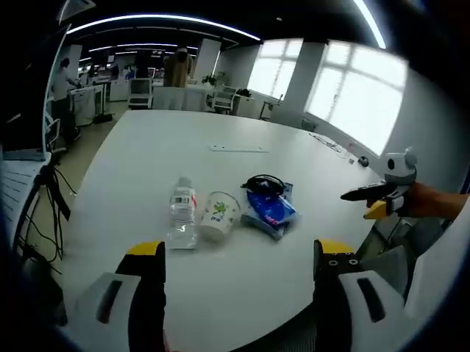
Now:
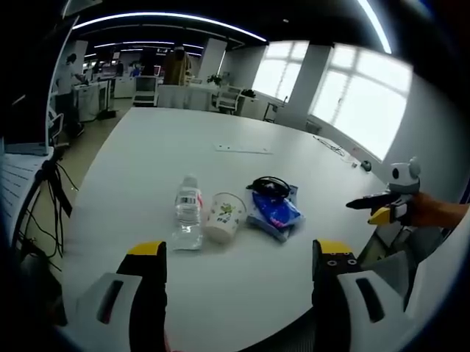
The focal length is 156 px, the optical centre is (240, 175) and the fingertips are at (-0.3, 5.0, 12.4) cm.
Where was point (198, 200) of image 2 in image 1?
[192, 199]
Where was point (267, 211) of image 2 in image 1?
[262, 209]
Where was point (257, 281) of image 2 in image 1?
[252, 279]
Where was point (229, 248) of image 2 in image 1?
[224, 246]
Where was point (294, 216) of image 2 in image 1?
[289, 213]
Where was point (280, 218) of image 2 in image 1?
[275, 216]
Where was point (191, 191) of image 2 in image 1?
[185, 191]
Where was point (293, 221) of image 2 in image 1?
[288, 218]
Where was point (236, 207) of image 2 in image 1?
[230, 206]
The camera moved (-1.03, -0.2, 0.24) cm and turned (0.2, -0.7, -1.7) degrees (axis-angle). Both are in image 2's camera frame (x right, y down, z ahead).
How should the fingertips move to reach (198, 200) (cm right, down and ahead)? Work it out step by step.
Same point in image 1: (192, 199)
Lens distortion: small
Corrected for the turn = (192, 199) rotated by (-0.2, 0.7, 1.7) degrees = (193, 198)
Shift in x = 193 − 198 = -5 px, too small to triangulate
Depth by eye ≈ 28.3 cm
Right of the camera ≈ -7.9 cm
Down from the camera ≈ 4.7 cm
Offset = (right, down, depth) − fingertips = (-7.9, 4.7, 28.3) − (-0.3, 5.0, 12.4) = (-7.6, -0.3, 15.9) cm
If I closed now, would that point be between the fingertips? no
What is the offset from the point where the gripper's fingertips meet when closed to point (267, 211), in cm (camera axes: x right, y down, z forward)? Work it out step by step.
Same point in image 1: (262, 209)
Lens distortion: small
Corrected for the turn = (262, 209) rotated by (-0.2, 0.7, 1.7) degrees = (263, 210)
Shift in x = 263 − 267 = -4 px, too small to triangulate
Depth by eye ≈ 35.9 cm
Right of the camera ≈ 6.4 cm
Down from the camera ≈ 8.6 cm
Offset = (right, down, depth) − fingertips = (6.4, 8.6, 35.9) − (-0.3, 5.0, 12.4) = (6.7, 3.6, 23.5) cm
If I closed now, would that point be between the fingertips? no
